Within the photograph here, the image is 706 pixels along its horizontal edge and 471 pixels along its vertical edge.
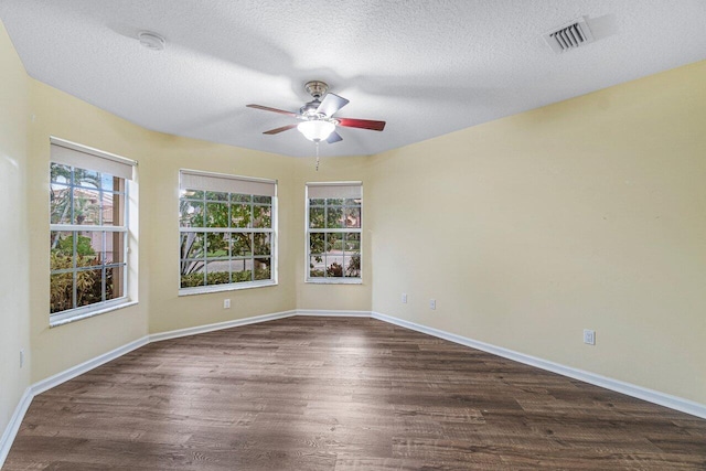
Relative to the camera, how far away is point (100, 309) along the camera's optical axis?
313 cm

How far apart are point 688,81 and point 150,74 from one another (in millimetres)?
3929

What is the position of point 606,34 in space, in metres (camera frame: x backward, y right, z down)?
(-1.92, 1.54, -1.22)

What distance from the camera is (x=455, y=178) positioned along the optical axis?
3.79m

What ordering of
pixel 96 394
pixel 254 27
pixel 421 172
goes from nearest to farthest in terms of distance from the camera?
pixel 254 27 < pixel 96 394 < pixel 421 172

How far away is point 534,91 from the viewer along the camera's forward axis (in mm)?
2658

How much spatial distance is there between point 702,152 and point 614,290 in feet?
3.73

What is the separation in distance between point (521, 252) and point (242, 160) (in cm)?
365

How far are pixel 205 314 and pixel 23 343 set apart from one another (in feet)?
6.22

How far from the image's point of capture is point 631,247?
251 cm

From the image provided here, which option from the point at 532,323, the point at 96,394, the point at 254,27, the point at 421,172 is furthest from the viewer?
the point at 421,172

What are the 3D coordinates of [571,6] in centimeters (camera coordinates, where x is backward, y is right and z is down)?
(-169, 117, -123)

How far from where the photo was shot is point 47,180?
2588 millimetres

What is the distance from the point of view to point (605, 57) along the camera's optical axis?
217 cm

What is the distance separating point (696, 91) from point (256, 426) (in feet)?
12.6

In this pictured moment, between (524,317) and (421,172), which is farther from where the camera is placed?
(421,172)

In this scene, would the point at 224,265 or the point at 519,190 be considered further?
the point at 224,265

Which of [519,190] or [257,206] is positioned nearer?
[519,190]

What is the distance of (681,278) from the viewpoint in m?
2.29

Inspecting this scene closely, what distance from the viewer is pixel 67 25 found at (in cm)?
185

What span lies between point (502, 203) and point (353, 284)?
245 cm

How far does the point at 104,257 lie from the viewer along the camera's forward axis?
3.27 m

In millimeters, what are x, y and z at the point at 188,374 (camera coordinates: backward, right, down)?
(-2879, -1500, 1265)
